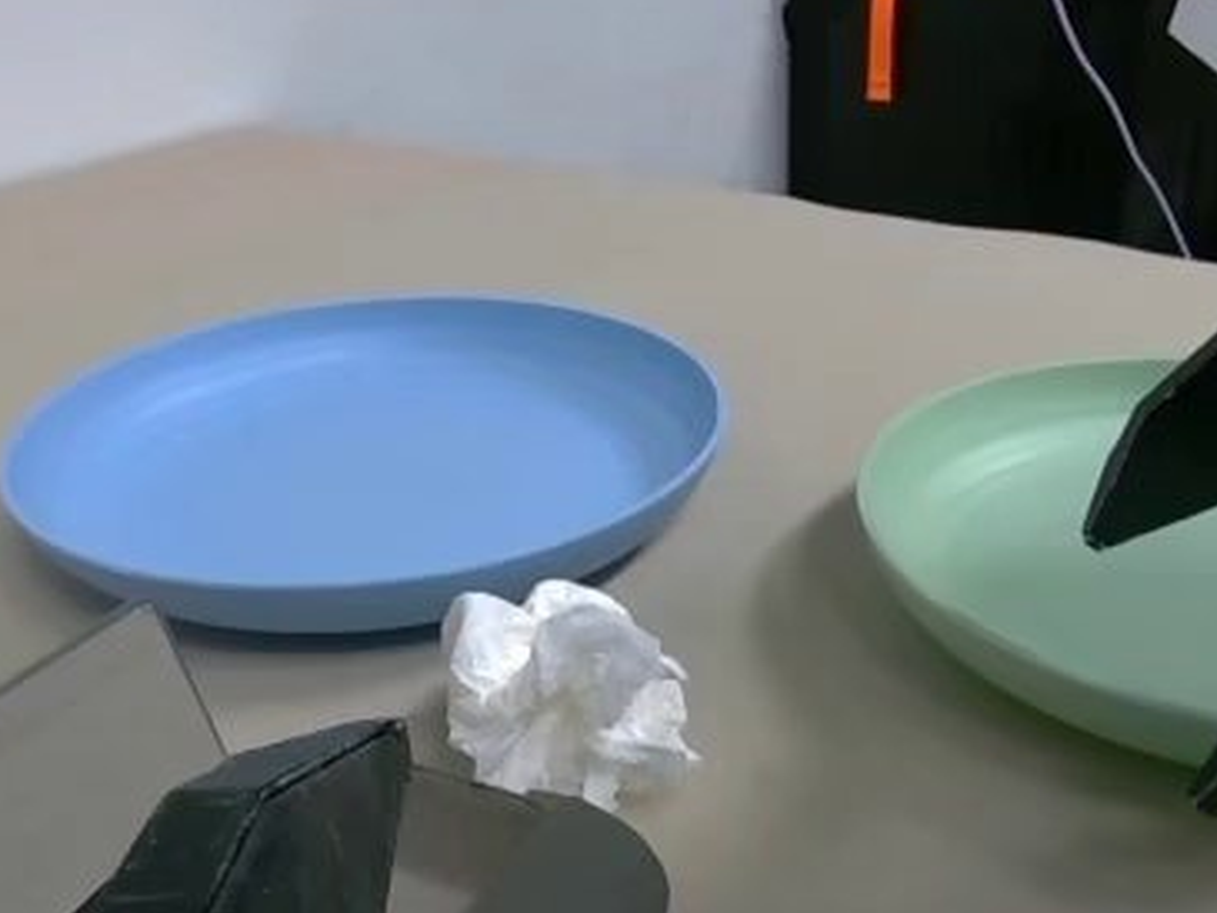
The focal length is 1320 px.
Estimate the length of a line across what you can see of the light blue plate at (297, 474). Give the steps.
Physical size ≈ 17.4 cm
Opposite edges: (12, 510), (723, 421)
Size in the image = √((723 - 12)² + (510 - 421)²) = 717 px
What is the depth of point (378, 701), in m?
0.27
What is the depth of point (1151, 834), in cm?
23.9
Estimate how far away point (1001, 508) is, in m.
0.33
